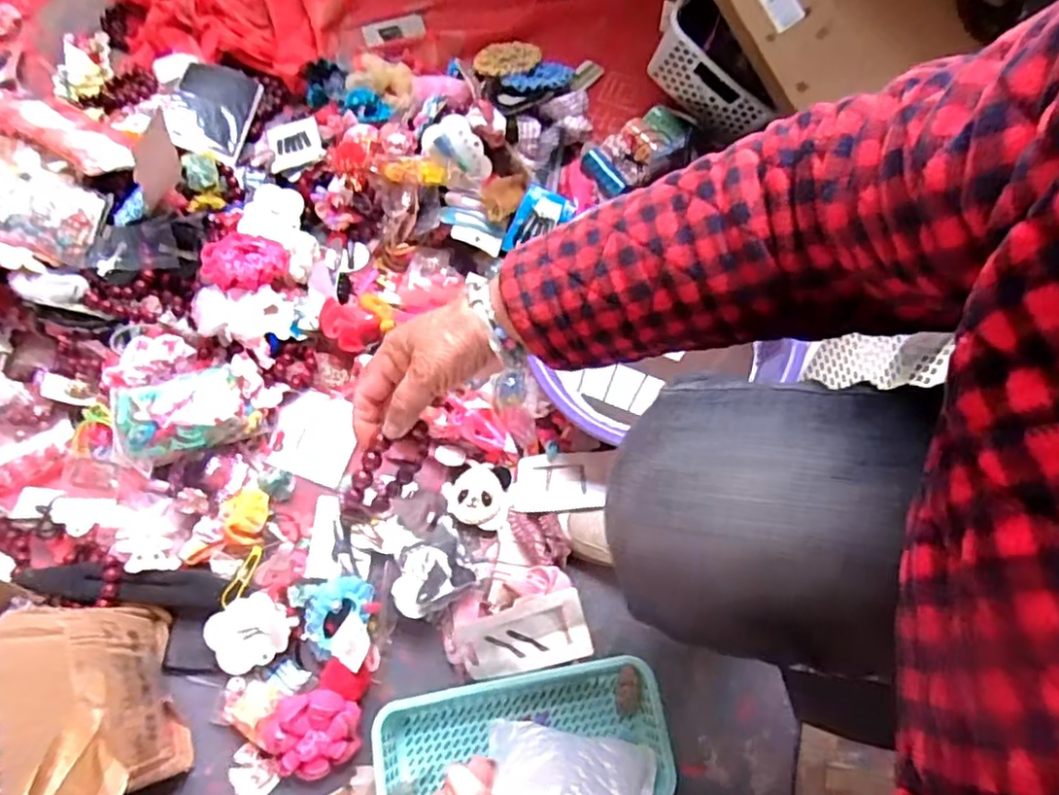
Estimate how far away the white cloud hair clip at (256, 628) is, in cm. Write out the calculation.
Opposite edges: (221, 670), (295, 616)
Real span ≈ 9.0 cm
Apparent span = √((295 − 221)² + (670 − 616)²) = 92 px
Focal length ≈ 660 px
Depth = focal length × real span / apparent span = 660 × 9.0 / 92 = 64.6 cm
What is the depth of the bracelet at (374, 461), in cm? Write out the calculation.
Opposite edges: (425, 422), (342, 517)
Real span ≈ 9.3 cm
Apparent span = √((425 − 342)² + (517 − 422)²) = 126 px
Depth = focal length × real span / apparent span = 660 × 9.3 / 126 = 48.7 cm
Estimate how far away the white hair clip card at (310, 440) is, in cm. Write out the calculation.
Opposite edges: (341, 397), (311, 482)
Real span ≈ 10.3 cm
Apparent span = √((341 − 311)² + (482 − 397)²) = 90 px
Depth = focal length × real span / apparent span = 660 × 10.3 / 90 = 75.5 cm
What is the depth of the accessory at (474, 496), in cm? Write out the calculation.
Opposite edges: (478, 462), (478, 528)
Real span ≈ 7.3 cm
Apparent span = 528 − 462 = 66 px
Depth = focal length × real span / apparent span = 660 × 7.3 / 66 = 73.0 cm
